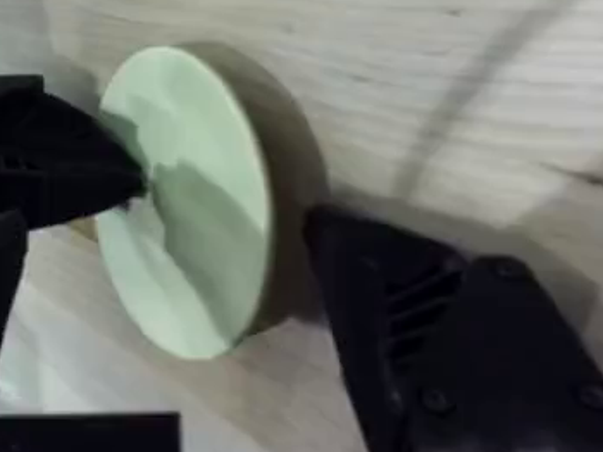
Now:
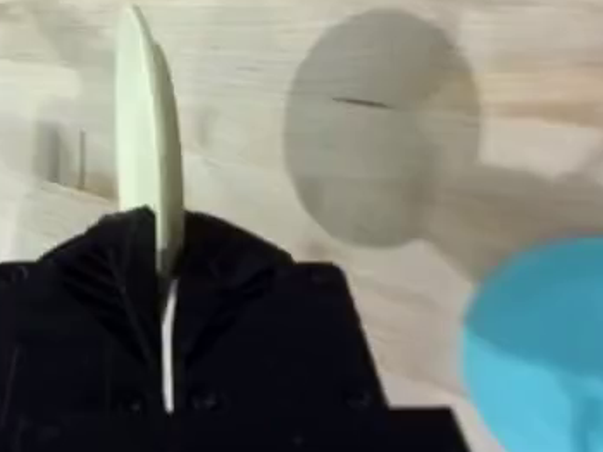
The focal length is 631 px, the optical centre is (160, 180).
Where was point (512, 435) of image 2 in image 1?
out of view
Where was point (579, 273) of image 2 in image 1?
out of view
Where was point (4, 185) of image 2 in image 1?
out of view
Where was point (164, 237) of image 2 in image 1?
moved
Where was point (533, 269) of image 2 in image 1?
out of view
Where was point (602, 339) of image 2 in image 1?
out of view
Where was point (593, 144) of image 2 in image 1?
out of view
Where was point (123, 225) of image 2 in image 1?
on the gripper
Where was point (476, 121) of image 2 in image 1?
out of view
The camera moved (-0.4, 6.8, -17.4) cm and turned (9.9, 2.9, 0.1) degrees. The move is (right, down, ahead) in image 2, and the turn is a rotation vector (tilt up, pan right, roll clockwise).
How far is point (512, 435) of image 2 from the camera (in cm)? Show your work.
Match in image 1: out of view, so can't triangulate
Estimated depth ≈ 28.3 cm
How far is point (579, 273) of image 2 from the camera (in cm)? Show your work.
Match in image 1: out of view, so can't triangulate
Estimated depth ≈ 26.2 cm
